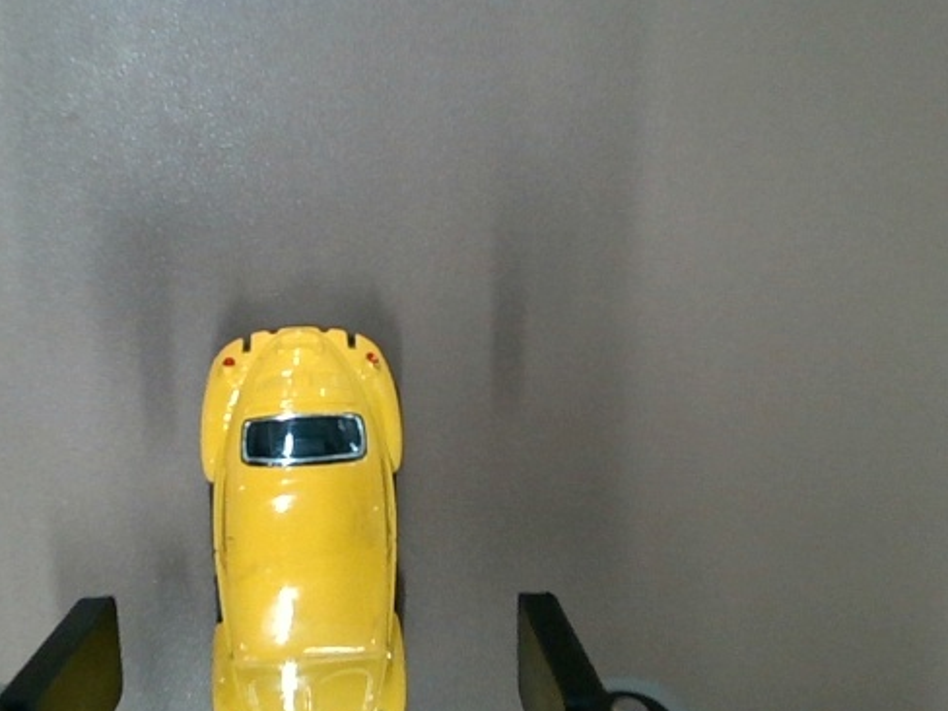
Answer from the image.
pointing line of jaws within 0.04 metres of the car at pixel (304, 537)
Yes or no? yes
